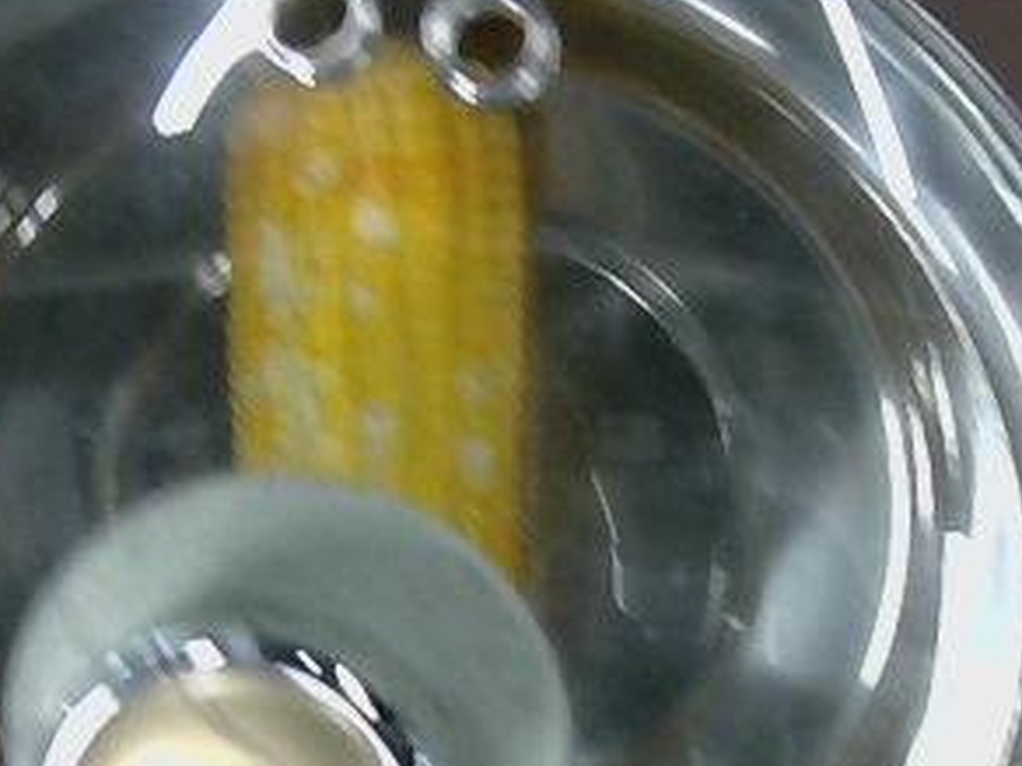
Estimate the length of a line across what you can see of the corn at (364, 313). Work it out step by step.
Actual size ≈ 4.9 cm
Endpoints: (232, 313), (526, 313)
Apparent size = 526 - 232 = 294 px
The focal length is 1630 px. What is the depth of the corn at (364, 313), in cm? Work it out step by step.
Depth = focal length · actual size / apparent size = 1630 · 4.9 / 294 = 27.2 cm
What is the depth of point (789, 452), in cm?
32.3
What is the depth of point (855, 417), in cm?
31.6
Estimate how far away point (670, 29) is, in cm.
23.1
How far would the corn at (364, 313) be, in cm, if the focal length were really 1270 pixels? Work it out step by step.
Depth = focal length · actual size / apparent size = 1270 · 4.9 / 294 = 21.2 cm
